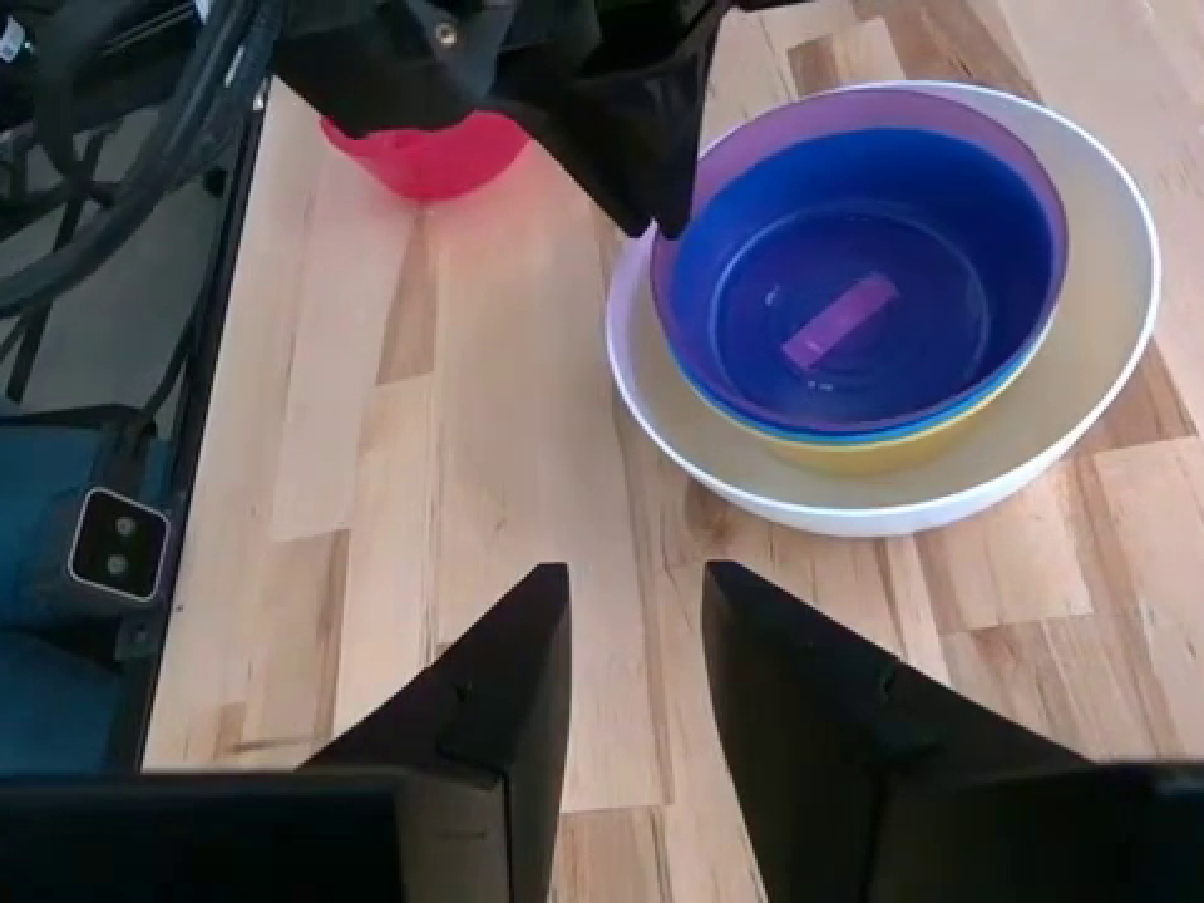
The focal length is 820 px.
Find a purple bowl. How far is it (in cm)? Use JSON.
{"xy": [881, 397], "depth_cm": 26.1}
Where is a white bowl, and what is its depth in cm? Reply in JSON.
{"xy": [896, 502], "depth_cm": 22.0}
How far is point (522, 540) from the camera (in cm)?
32.1
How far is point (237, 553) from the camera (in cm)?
37.2
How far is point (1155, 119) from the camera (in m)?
0.299
